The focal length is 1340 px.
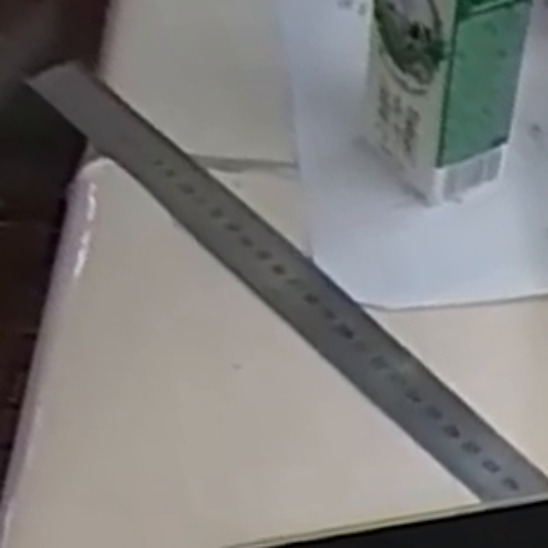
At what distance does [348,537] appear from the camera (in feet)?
1.478

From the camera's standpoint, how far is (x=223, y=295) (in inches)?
20.79

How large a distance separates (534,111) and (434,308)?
0.123 meters

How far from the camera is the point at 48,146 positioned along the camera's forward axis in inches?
42.42

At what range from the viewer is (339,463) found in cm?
47.0

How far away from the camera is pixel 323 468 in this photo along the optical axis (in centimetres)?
46.8

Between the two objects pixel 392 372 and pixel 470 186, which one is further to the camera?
pixel 470 186

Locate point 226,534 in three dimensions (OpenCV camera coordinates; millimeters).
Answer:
(-16, 88, 451)

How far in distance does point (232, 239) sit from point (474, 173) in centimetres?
10.3

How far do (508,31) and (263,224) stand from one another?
123 millimetres

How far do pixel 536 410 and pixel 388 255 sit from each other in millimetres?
91

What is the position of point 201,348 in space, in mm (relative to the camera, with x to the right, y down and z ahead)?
(-27, 28, 509)

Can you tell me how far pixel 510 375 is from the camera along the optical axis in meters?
0.500

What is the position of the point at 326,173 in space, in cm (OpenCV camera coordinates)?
(2.3, -4.2, 57.8)

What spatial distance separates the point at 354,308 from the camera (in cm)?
52.3

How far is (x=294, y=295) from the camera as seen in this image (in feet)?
1.731

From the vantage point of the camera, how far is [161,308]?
524 millimetres

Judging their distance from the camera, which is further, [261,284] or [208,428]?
[261,284]

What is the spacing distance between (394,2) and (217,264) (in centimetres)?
12.2

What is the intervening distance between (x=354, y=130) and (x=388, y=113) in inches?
1.16
